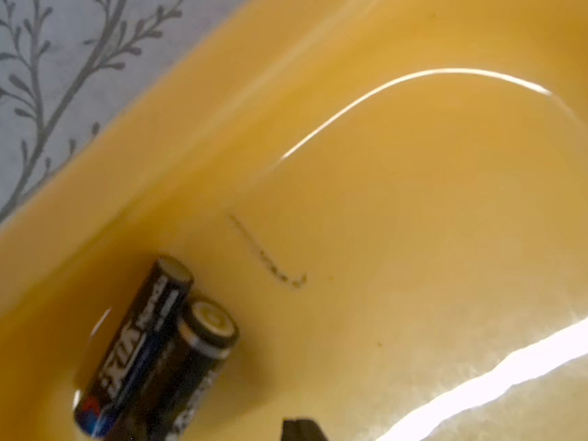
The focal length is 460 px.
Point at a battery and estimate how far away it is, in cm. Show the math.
Location: (145, 332)
Edge pixels: (87, 433), (183, 265)
Apparent size = √((183 - 87)² + (433 - 265)²) = 193 px
Actual size ≈ 4.4 cm
Depth = focal length × actual size / apparent size = 460 × 4.4 / 193 = 10.5 cm
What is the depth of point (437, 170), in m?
0.10
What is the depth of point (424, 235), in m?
0.10
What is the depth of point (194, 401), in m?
0.10
